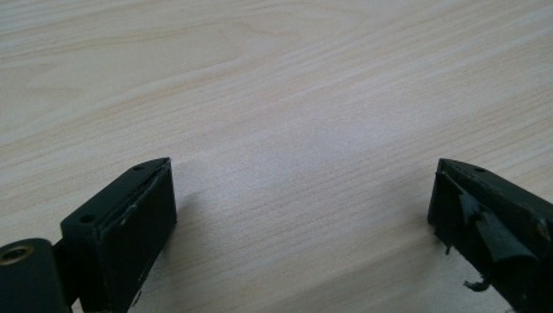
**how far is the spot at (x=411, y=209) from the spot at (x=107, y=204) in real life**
0.098 metres

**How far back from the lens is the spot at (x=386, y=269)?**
0.096 metres

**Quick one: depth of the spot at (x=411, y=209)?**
0.105 metres

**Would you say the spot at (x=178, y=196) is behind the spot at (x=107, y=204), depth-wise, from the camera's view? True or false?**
true

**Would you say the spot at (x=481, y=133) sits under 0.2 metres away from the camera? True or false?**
true

